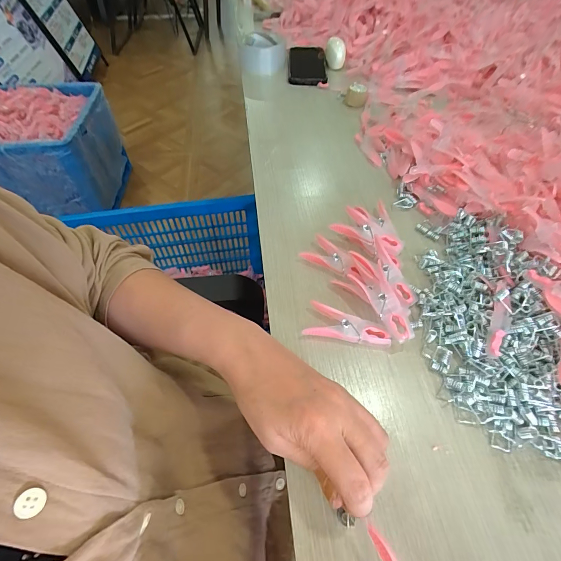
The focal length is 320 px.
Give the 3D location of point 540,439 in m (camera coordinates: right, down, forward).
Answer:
(0.200, 0.122, 0.245)

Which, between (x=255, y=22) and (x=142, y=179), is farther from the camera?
(x=142, y=179)

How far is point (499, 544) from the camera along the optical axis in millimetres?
212

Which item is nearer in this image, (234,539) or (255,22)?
(234,539)

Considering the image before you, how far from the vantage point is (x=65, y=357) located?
186 mm

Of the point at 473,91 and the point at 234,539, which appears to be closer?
the point at 234,539

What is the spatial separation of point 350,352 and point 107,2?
2.660m

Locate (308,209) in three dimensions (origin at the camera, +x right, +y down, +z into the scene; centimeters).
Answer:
(3.5, -8.8, 39.7)

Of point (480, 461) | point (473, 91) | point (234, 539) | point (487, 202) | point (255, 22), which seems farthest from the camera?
point (255, 22)

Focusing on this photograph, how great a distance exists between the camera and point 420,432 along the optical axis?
0.826 ft

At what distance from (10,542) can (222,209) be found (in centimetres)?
79.3

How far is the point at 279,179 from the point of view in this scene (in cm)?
41.6

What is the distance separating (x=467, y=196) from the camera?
367mm

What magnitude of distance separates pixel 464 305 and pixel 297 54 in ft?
1.846

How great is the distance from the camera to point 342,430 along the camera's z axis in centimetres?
19.8

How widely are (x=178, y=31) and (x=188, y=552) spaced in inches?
86.32

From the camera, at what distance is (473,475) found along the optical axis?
236 mm

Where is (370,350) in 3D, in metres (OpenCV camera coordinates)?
(0.082, 0.064, 0.292)

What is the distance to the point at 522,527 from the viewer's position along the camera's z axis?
21.8 cm

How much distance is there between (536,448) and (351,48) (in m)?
0.672

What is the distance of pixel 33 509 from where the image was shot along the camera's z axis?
0.142 metres

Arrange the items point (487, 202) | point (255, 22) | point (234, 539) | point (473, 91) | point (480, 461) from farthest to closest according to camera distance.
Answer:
point (255, 22) > point (473, 91) > point (487, 202) > point (234, 539) > point (480, 461)

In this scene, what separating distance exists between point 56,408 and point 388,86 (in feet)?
2.166
